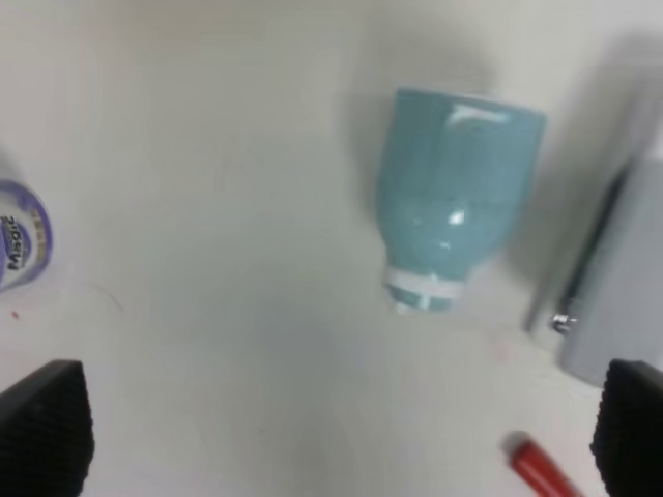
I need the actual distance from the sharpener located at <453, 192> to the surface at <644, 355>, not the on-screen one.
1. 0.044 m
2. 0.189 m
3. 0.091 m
3. 0.091 m
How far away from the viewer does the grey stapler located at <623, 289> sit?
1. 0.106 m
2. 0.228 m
2. 0.228 m
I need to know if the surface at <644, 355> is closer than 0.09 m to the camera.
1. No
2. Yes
1. No
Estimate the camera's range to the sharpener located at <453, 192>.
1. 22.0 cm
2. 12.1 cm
1. 22.0 cm
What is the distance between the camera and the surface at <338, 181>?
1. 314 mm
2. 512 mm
1. 314 mm
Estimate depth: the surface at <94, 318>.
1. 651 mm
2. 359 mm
2. 359 mm
